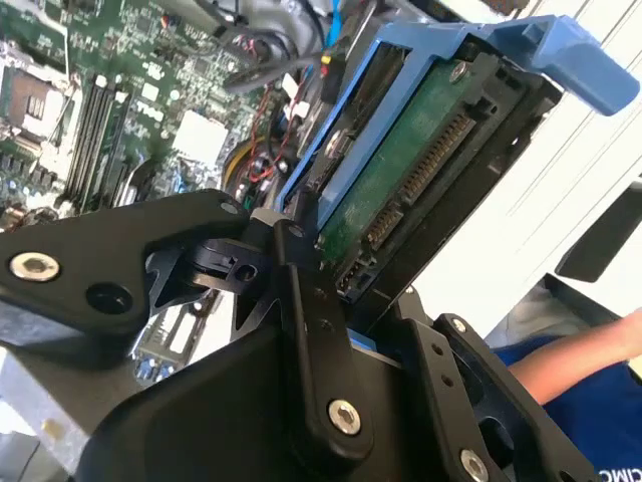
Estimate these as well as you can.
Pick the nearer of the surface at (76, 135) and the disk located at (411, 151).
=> The disk located at (411, 151) is the nearer one.
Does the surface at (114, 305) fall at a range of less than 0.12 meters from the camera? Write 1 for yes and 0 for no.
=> 1
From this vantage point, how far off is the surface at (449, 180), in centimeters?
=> I'd say 10.1 centimeters.
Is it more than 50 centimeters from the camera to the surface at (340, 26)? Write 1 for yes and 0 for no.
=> 0
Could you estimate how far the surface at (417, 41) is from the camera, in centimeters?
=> The camera is 12.5 centimeters from the surface at (417, 41).
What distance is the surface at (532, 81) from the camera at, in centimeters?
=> 9.0 centimeters from the camera.
